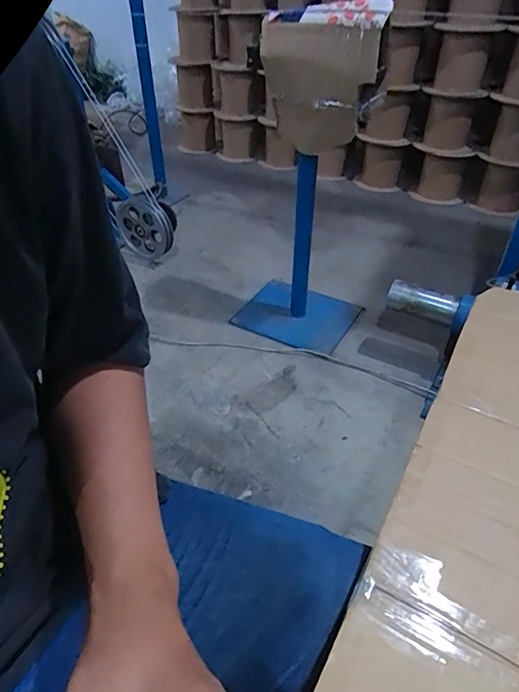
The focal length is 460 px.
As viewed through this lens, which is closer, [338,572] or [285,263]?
[338,572]

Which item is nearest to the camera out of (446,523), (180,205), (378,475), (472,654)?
(472,654)

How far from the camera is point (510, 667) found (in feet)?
1.261

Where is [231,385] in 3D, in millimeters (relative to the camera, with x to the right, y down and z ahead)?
(-102, 142, 1671)

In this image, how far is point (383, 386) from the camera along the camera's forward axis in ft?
5.580

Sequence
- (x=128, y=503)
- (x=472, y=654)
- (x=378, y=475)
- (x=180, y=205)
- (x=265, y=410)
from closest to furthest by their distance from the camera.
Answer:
1. (x=128, y=503)
2. (x=472, y=654)
3. (x=378, y=475)
4. (x=265, y=410)
5. (x=180, y=205)

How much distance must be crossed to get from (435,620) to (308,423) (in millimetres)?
1128

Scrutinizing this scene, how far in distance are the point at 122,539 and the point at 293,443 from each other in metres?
1.199

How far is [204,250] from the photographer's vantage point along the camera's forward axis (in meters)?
2.270

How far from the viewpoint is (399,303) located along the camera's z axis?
5.505 feet

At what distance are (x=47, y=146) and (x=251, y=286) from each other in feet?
6.016

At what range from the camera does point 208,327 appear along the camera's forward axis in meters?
1.924

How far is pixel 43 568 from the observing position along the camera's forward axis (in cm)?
33.4

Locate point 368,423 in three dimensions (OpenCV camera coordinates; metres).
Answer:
(0.362, 0.257, 1.541)

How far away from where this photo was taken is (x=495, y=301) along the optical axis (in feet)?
2.555

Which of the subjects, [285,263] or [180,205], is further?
[180,205]

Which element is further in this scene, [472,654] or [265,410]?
[265,410]

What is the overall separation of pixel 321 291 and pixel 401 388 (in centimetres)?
68.6

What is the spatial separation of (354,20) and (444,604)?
1.256m

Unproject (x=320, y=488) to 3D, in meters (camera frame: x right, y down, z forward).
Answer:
(0.176, 0.412, 1.342)

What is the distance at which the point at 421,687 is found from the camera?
374mm

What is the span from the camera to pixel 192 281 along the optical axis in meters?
2.206

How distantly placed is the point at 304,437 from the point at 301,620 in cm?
107.4
